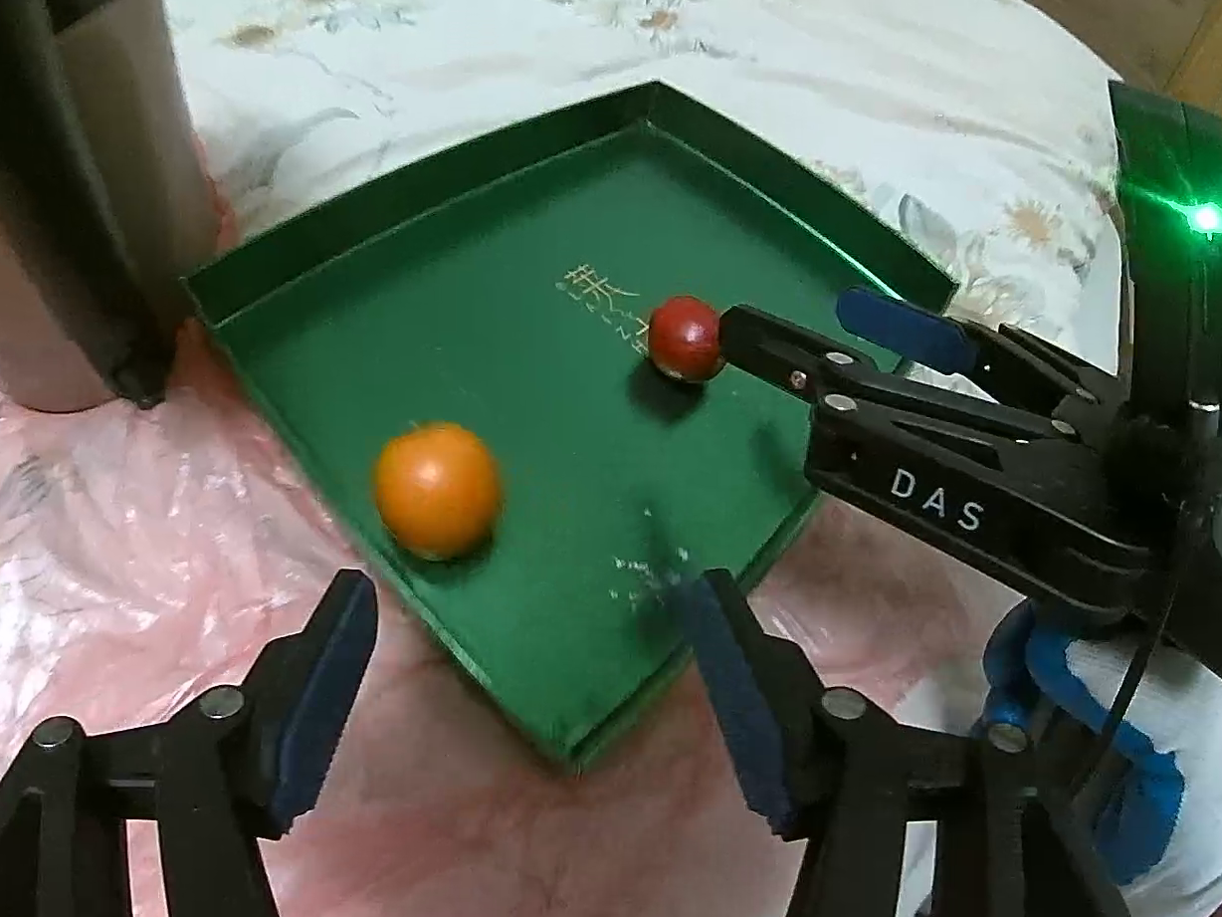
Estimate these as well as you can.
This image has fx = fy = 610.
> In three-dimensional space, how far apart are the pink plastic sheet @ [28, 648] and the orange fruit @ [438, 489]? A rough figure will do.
162mm.
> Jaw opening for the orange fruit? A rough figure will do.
37mm.
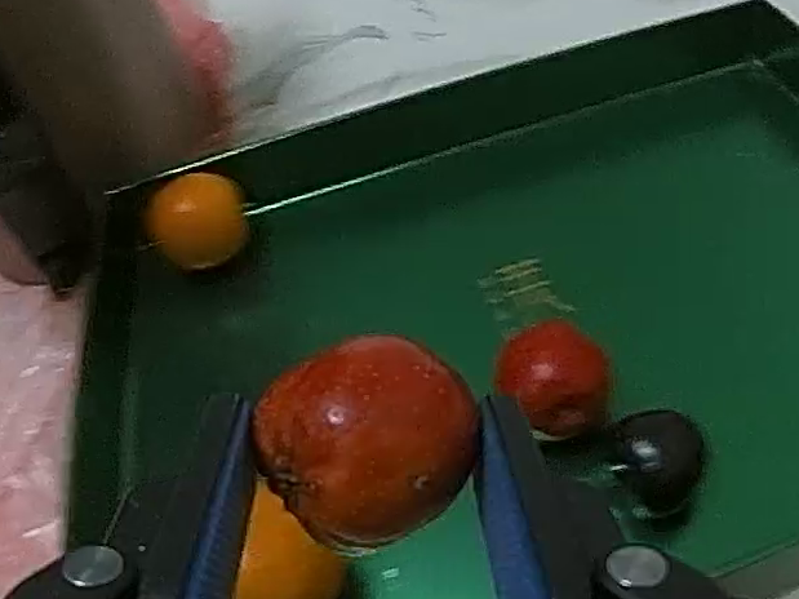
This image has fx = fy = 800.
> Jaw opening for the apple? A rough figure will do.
32mm.
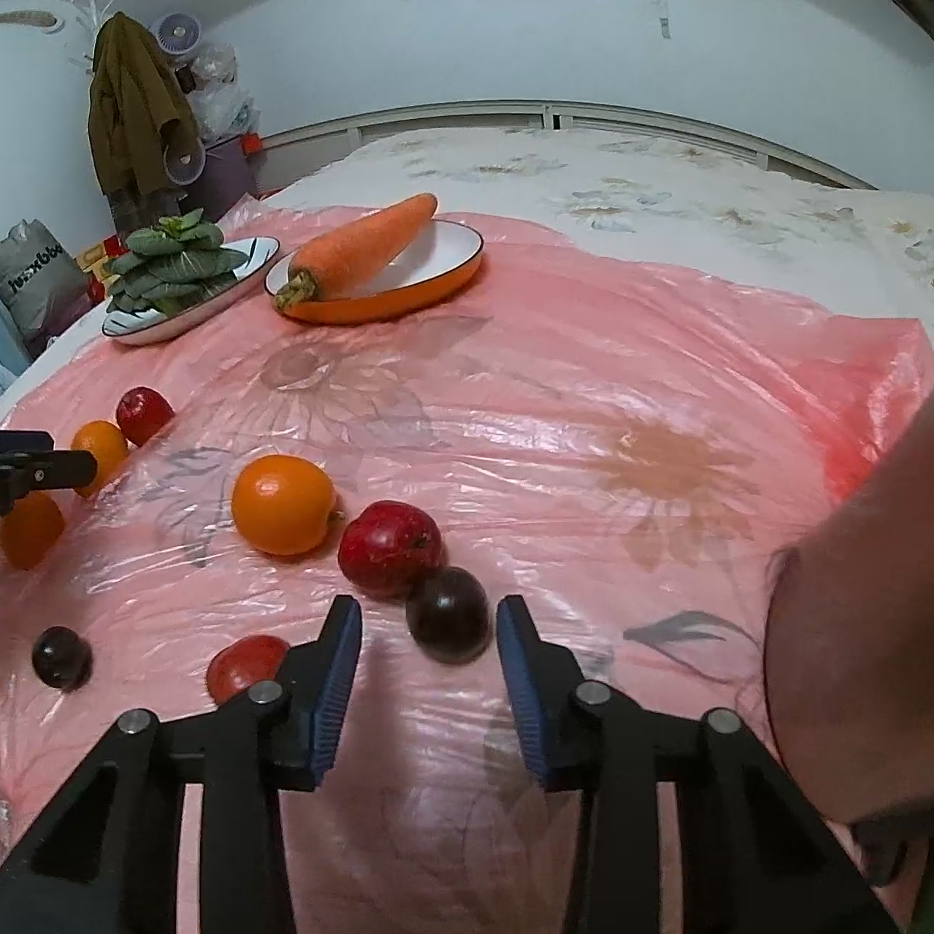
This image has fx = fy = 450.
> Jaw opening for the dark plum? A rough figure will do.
26mm.
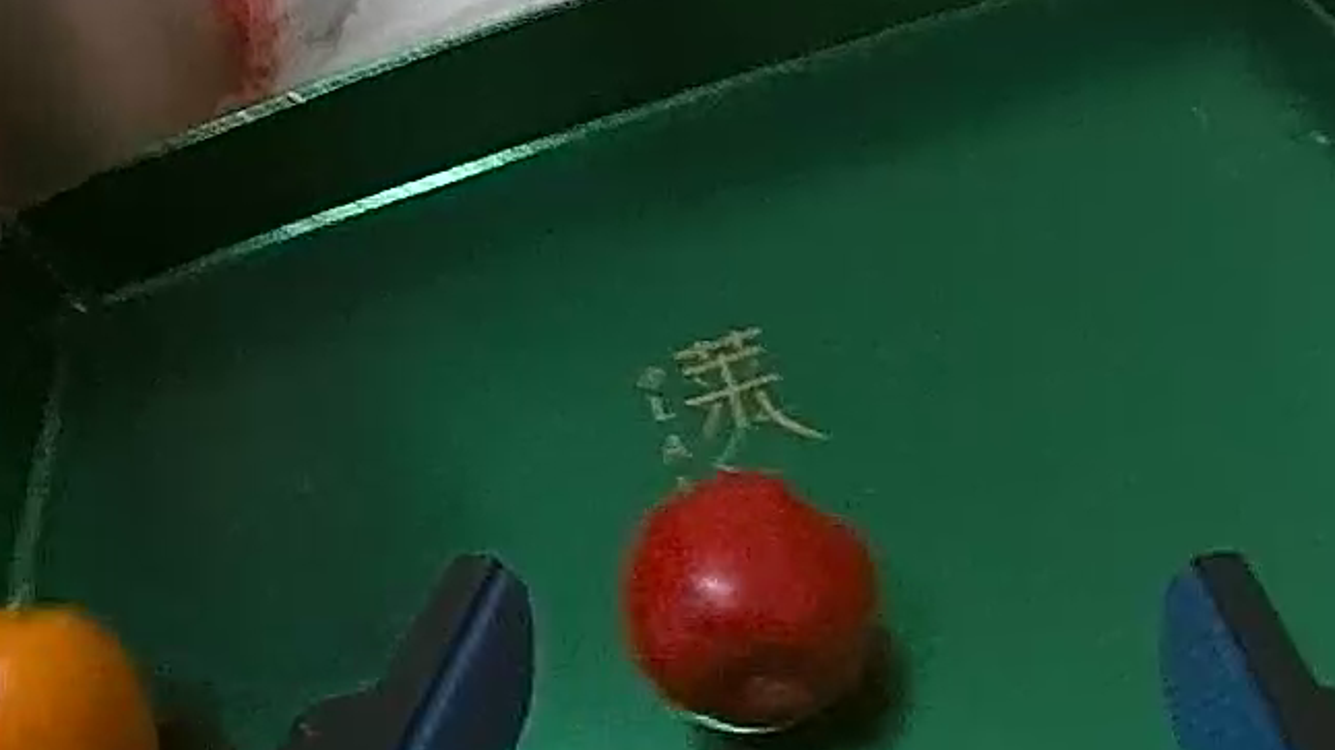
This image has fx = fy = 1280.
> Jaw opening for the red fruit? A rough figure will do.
36mm.
